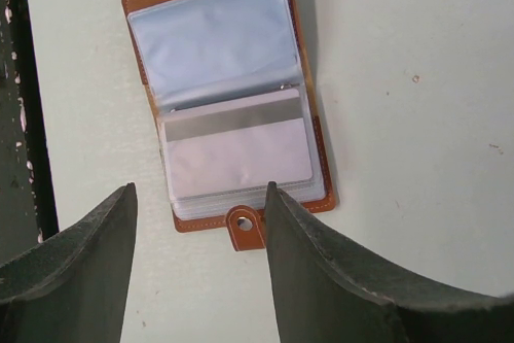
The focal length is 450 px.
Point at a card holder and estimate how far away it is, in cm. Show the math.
Location: (214, 26)
Edge pixels: (153, 111), (310, 77)
Apparent size = √((310 - 153)² + (111 - 77)²) = 161 px
True size ≈ 10.1 cm
Depth = focal length × true size / apparent size = 450 × 10.1 / 161 = 28.2 cm
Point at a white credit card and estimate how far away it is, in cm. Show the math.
Location: (234, 144)
Edge pixels: (164, 155), (306, 133)
Apparent size = √((306 - 164)² + (155 - 133)²) = 144 px
True size ≈ 8.8 cm
Depth = focal length × true size / apparent size = 450 × 8.8 / 144 = 27.5 cm
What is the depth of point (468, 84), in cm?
25.1
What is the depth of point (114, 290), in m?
0.113
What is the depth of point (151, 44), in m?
0.270
